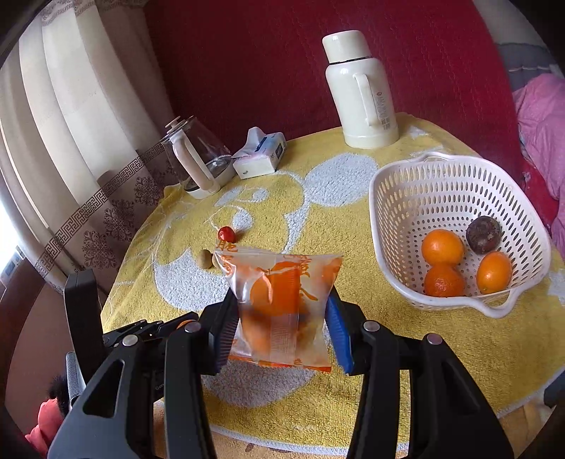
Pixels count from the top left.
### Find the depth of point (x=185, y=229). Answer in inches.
16.8 in

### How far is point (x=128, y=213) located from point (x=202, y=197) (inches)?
18.9 in

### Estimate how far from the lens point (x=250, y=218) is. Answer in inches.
14.3 in

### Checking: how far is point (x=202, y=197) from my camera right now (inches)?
20.3 in

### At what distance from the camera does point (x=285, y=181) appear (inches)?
15.9 in

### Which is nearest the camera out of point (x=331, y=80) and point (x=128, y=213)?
Point (x=331, y=80)

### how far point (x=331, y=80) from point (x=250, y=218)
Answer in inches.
12.2 in

